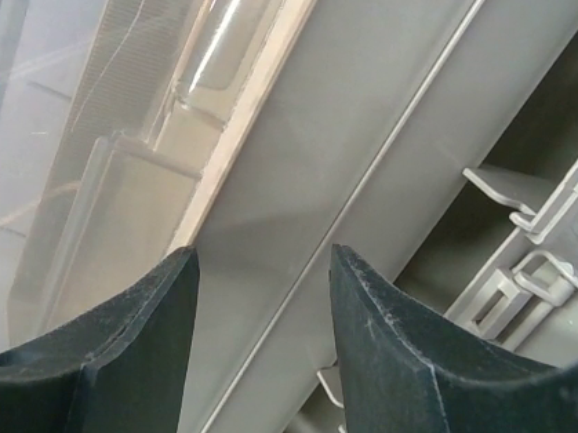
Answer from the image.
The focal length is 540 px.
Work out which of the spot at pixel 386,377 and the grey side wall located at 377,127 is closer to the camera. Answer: The spot at pixel 386,377, I think.
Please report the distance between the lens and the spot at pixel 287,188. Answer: 15.3 centimetres from the camera.
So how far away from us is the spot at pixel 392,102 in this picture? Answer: Around 14.7 centimetres.
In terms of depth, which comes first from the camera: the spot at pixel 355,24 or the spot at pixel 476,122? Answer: Looks like the spot at pixel 355,24.
